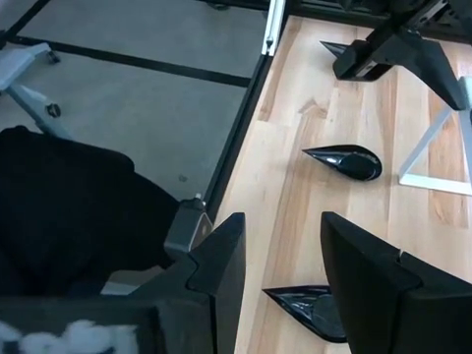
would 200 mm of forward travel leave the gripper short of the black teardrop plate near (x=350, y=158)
yes
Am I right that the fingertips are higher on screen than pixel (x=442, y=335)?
yes
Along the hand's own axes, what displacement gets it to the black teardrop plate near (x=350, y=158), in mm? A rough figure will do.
right by 94 mm, down by 59 mm, forward by 263 mm
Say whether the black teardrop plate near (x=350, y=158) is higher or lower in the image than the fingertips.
higher
